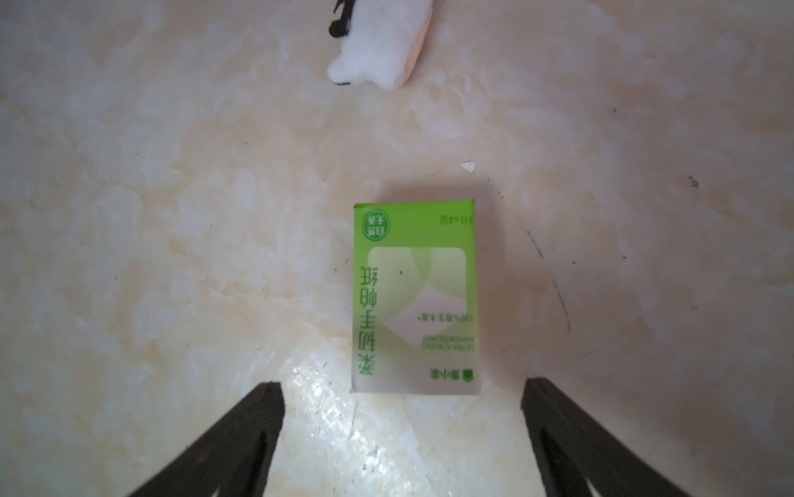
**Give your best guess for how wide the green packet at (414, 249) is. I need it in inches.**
2.0 inches

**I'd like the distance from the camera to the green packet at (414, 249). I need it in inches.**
4.5 inches

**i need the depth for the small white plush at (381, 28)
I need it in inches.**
5.0 inches

